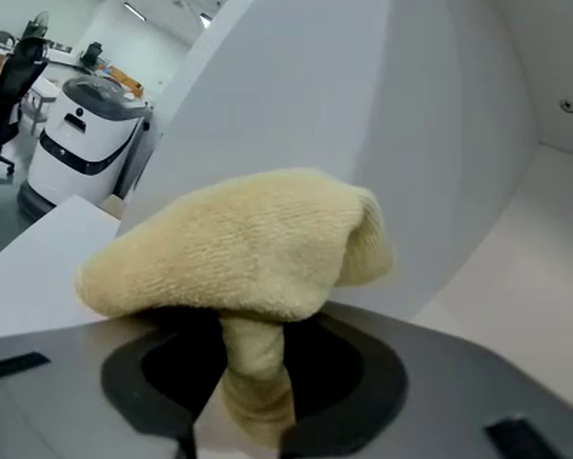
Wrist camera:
Operator: How far away does the surface at (219, 236) sit from the point where this was shot, in inches? Leave out the unit.
Robot: 2.4
Operator: Point to the cloth, then give the depth in inches.
Robot: (239, 252), 2.4in
